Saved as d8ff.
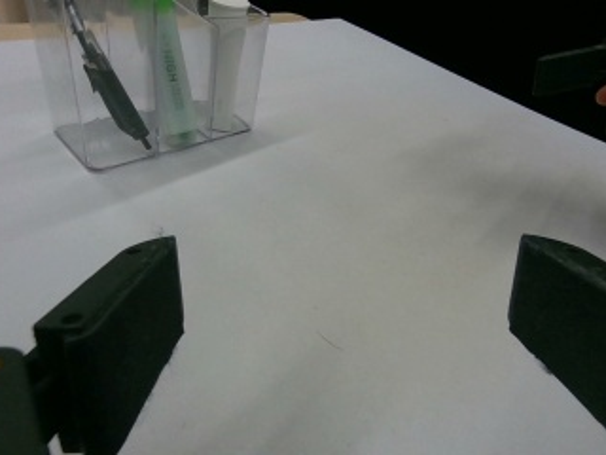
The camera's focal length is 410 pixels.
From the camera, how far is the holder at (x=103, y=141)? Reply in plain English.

24.2cm, roughly.

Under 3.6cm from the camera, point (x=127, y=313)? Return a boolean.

false

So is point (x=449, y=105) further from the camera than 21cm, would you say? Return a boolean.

true

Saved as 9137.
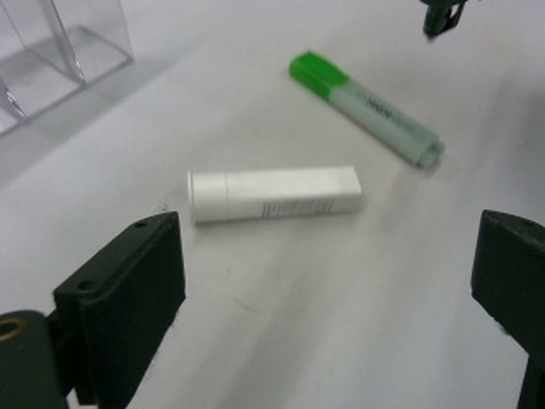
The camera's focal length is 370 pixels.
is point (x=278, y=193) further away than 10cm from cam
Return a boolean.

true

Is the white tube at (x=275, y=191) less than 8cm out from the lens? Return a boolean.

false

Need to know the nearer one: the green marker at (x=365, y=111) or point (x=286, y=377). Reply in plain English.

Closer: point (x=286, y=377)

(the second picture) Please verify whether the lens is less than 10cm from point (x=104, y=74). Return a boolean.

false

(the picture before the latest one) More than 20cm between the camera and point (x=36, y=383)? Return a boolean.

false

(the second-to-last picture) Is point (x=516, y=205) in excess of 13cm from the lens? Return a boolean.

true

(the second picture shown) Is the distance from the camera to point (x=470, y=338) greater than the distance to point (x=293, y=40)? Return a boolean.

false

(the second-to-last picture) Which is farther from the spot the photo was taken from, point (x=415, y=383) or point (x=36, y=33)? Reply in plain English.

Point (x=36, y=33) sits farther back.

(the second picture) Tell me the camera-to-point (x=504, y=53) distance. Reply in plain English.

Around 32.1cm.

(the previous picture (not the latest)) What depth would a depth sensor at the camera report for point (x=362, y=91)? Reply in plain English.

Close to 44.3cm.

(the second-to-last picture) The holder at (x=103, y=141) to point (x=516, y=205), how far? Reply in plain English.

30.5cm

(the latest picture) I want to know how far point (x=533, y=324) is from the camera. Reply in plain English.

Roughly 7.5cm from the viewpoint.

